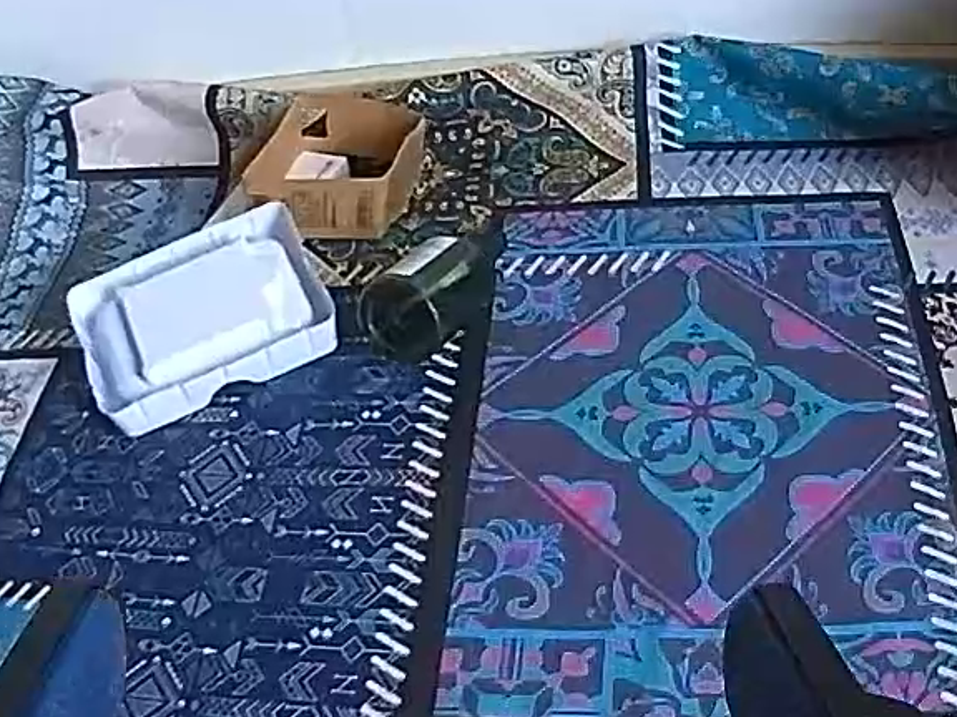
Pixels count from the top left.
1. Would you advise leaving a bigger empty area for the patterned cloth at (708, 410) than for the white foam tray at (218, 306) on a desk? Answer in JSON.
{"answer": "yes"}
2. If a lidar swept both from the same distance, which of the patterned cloth at (708, 410) or the white foam tray at (218, 306) would it hit with fewer beams? Answer in JSON.
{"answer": "the white foam tray"}
